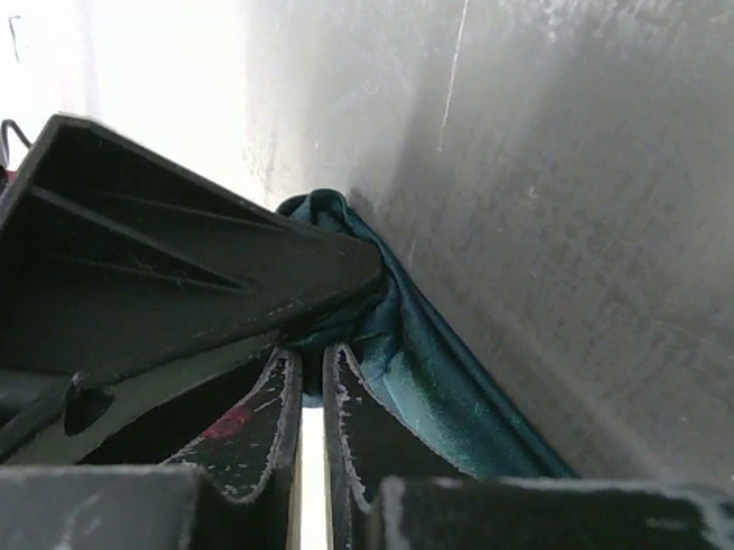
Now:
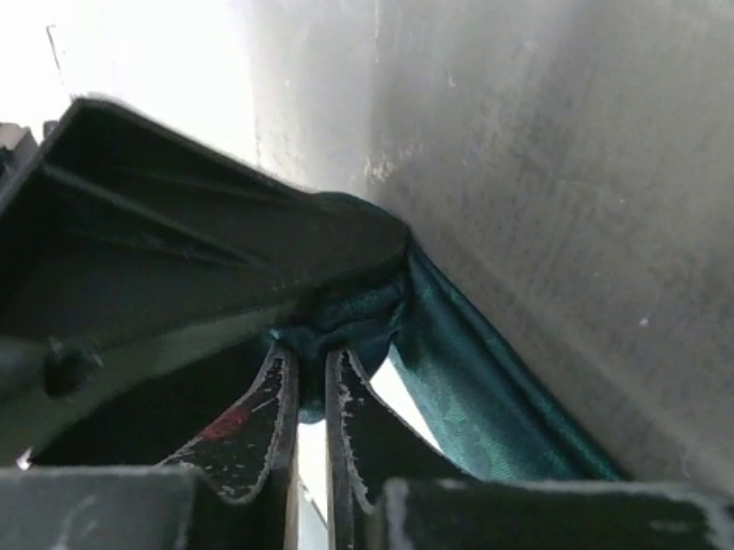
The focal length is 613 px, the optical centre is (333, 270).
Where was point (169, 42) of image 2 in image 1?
[169, 70]
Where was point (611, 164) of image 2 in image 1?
[725, 319]
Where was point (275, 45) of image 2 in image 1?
[308, 105]
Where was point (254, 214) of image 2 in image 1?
moved
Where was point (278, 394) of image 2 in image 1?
on the gripper
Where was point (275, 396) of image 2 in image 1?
on the gripper
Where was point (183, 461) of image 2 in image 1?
on the gripper
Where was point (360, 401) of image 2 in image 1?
on the gripper
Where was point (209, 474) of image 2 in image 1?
on the gripper
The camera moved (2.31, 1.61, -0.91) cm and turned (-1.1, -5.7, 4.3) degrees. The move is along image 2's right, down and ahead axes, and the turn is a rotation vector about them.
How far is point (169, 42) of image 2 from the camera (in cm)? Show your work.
In image 1: (169, 70)
Lens distortion: small
With the camera's turn undone = (169, 70) rotated by (1.1, 5.7, -4.3) degrees = (217, 72)
Parallax in x = 217 - 169 = 48 px
Pixels from centre = 217 - 333 = -116 px
Depth = (focal length × move right - pixels from centre × move ahead) / parallax = (613 × 2.31 - (-116) × (-0.91)) / 48 = (1416.03 - 105.56) / 48 = 1310.47 / 48 = 27.3 cm
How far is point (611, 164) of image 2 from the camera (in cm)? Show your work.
In image 1: (725, 319)
Lens distortion: small
With the camera's turn undone = (725, 319) rotated by (1.1, 5.7, -4.3) degrees = (819, 276)
Parallax in x = 819 - 611 = 208 px
Pixels from centre = 819 - 333 = 486 px
Depth = (focal length × move right - pixels from centre × move ahead) / parallax = (613 × 2.31 - 486 × (-0.91)) / 208 = (1416.03 - (-442.26)) / 208 = 1858.29 / 208 = 8.9 cm
